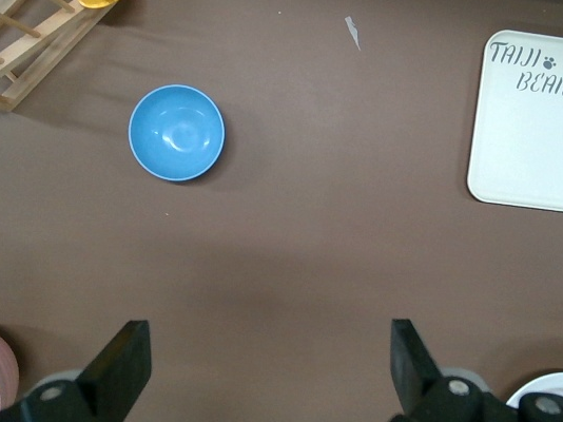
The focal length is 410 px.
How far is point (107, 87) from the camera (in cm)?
62.0
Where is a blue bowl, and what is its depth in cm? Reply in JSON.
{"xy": [175, 131], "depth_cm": 60.8}
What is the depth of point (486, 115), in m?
0.626
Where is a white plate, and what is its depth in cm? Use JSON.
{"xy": [562, 384], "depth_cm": 61.9}
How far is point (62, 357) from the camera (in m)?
0.630
